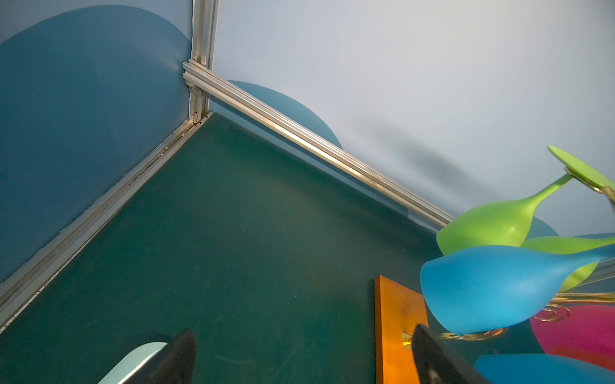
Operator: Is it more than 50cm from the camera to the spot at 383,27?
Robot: no
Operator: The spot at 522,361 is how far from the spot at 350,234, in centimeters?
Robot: approx. 32.5cm
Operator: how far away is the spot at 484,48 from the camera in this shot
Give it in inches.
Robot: approx. 14.3in
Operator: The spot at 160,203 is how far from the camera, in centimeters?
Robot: approx. 35.4cm
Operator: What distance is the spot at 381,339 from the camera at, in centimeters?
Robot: approx. 37.7cm
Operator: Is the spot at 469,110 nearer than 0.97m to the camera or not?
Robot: yes
